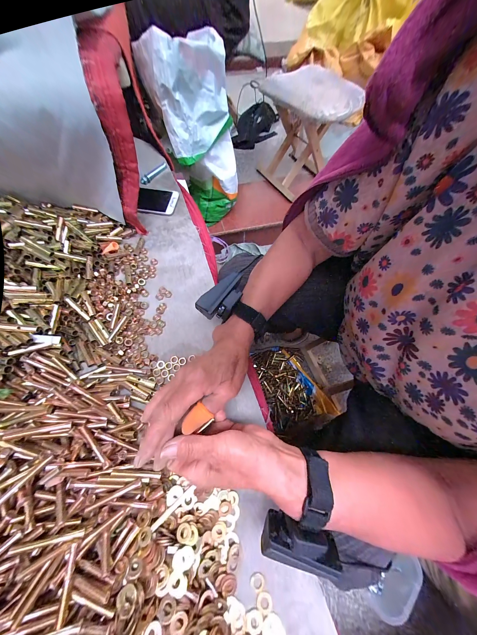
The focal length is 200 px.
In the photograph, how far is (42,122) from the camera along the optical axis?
26.4 cm

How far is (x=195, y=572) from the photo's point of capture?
21.9 cm

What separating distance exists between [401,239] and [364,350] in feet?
0.520

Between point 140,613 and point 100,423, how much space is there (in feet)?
0.603

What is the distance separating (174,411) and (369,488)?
21.3 centimetres

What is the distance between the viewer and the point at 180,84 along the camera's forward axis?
0.484 meters

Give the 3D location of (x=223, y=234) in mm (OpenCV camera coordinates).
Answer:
(-64, -343, 845)

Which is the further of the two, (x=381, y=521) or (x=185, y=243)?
(x=185, y=243)

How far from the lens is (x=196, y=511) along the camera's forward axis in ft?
0.802

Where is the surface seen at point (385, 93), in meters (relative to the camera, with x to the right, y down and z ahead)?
(0.092, -0.141, 0.128)

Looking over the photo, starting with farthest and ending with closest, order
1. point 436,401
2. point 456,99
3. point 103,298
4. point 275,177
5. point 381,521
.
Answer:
point 275,177
point 103,298
point 436,401
point 381,521
point 456,99

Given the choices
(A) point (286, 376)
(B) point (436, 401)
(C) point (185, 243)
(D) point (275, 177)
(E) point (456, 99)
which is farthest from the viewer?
(D) point (275, 177)

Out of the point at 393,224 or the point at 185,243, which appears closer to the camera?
the point at 393,224

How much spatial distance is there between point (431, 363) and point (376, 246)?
0.487 ft

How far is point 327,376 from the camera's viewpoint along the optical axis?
0.745 metres

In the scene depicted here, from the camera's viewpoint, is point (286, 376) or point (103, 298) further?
point (286, 376)

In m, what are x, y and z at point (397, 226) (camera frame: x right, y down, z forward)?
(0.173, -0.099, 0.222)

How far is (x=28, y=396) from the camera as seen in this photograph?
0.871 ft

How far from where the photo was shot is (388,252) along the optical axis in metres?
0.219

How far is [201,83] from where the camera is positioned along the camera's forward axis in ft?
1.730

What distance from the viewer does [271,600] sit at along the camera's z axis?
0.223 meters

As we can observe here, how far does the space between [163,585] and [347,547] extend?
7.60 inches

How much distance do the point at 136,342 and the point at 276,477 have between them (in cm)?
26.9
